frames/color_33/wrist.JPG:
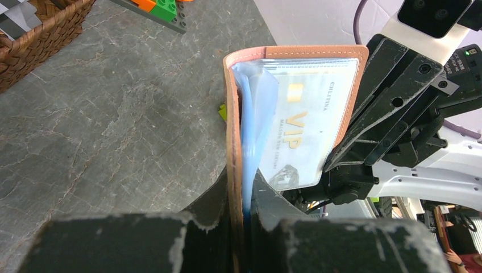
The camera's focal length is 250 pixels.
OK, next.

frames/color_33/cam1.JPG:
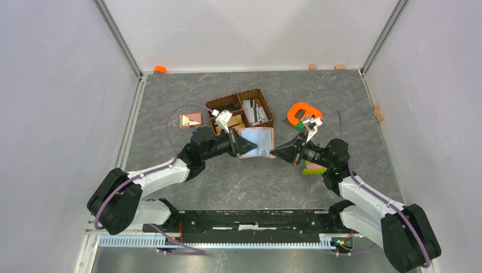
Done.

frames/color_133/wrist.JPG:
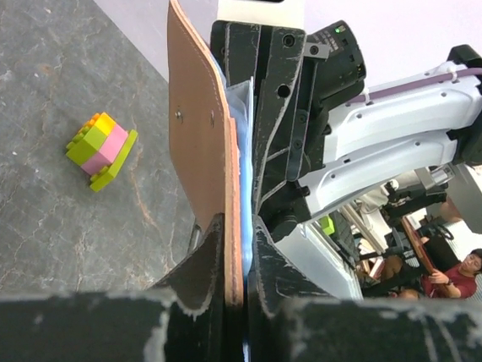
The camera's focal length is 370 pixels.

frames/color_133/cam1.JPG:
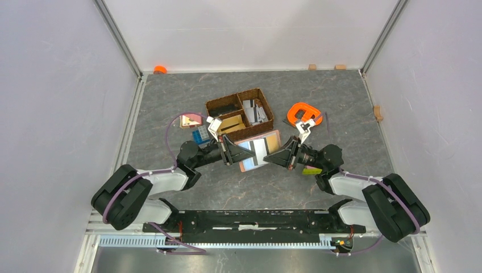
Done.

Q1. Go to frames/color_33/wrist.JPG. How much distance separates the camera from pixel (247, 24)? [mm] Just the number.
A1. 555

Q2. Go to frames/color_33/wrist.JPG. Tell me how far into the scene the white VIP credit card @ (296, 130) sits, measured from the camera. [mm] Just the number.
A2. 146

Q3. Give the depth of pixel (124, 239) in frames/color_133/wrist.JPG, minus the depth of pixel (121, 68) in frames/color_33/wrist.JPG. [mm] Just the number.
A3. 99

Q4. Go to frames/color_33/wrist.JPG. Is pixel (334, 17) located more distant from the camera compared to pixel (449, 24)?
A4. yep

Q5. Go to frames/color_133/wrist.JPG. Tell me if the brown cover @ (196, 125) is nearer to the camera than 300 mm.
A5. yep

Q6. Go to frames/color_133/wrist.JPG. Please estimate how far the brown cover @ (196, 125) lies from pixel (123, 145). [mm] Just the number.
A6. 287

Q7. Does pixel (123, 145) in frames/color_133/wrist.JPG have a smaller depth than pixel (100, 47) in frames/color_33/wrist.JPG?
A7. nope

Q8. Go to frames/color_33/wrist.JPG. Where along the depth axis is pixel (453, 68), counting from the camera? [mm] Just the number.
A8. 245

